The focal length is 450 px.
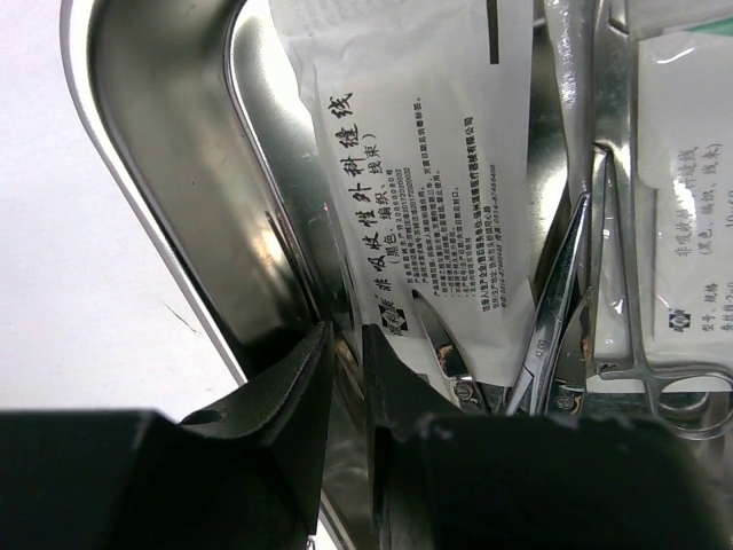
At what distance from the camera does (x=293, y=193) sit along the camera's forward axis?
0.135m

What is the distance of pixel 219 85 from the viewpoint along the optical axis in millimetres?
118

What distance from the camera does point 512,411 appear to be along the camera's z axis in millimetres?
148

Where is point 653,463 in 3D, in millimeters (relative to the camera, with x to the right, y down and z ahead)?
(20, 13, 31)

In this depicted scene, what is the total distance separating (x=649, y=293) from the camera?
0.114m

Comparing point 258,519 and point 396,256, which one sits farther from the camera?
point 396,256

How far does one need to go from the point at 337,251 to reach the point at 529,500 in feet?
0.378

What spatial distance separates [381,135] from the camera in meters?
0.110

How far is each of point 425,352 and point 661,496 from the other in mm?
117

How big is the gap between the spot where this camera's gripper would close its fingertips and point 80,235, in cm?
11.5

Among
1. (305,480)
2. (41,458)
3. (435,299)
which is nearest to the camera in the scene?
(41,458)

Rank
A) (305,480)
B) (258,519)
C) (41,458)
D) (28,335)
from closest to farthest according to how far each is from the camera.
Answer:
(41,458)
(258,519)
(305,480)
(28,335)

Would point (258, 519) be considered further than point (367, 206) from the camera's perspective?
No

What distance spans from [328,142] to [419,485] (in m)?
0.097

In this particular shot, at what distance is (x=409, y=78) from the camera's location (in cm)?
10.1

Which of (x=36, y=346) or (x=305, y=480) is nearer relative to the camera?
(x=305, y=480)

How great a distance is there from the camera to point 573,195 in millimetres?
106

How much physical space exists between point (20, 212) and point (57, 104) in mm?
59

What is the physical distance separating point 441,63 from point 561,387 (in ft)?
0.327

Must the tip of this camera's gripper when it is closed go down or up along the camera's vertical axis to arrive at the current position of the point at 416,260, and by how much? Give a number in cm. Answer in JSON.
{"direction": "up", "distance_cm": 2.3}

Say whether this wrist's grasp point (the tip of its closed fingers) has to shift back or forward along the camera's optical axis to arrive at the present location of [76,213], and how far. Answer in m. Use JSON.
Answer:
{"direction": "forward", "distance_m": 0.020}

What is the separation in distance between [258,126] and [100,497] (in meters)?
0.112

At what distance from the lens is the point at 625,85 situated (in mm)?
91

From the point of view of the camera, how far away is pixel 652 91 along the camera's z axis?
90mm

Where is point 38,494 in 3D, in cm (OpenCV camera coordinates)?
(-2.2, 1.4, 3.0)

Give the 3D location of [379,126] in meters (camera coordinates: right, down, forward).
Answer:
(0.004, -0.037, 0.109)

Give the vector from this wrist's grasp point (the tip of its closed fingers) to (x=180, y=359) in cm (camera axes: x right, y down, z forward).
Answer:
(-7.7, 1.8, 5.2)
